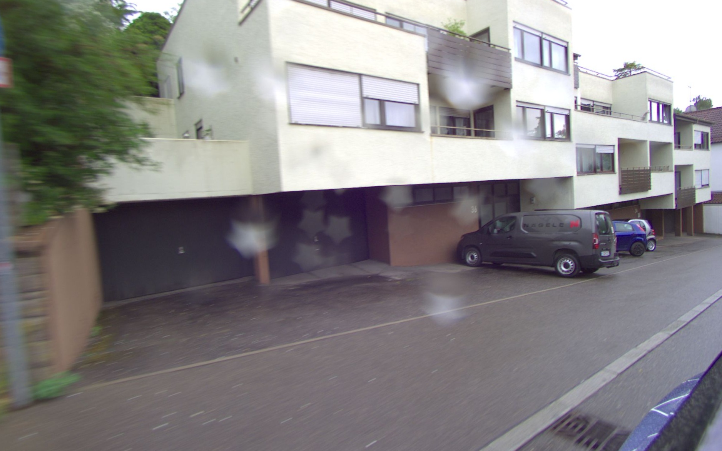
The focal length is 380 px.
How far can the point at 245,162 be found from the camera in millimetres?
9394

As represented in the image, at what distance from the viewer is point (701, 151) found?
87.0ft

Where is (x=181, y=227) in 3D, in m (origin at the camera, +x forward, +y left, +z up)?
(9.54, 4.49, -0.05)

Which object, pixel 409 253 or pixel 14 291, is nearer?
pixel 14 291

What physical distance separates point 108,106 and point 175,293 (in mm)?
5861

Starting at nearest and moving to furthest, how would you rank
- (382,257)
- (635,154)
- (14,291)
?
1. (14,291)
2. (382,257)
3. (635,154)

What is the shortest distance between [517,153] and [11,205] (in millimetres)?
13295

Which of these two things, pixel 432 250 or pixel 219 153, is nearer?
pixel 219 153

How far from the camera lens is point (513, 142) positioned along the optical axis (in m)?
13.1

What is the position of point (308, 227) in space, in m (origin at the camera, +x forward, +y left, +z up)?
(11.67, 1.60, -0.07)

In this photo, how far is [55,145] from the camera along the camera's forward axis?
4.56 meters

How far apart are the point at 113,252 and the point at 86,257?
2677 millimetres

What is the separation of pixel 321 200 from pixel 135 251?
5232 mm

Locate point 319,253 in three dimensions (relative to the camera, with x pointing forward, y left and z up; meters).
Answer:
(11.87, 1.29, -0.86)

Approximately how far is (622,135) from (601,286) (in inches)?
529

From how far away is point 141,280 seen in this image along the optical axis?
900 centimetres

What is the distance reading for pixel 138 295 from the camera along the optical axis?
8982 millimetres

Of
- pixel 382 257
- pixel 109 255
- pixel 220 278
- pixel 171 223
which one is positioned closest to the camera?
pixel 109 255

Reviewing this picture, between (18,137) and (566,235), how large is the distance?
1139cm

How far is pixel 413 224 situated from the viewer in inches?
502

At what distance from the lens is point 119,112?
4.47 metres

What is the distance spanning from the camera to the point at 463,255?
13.2 m
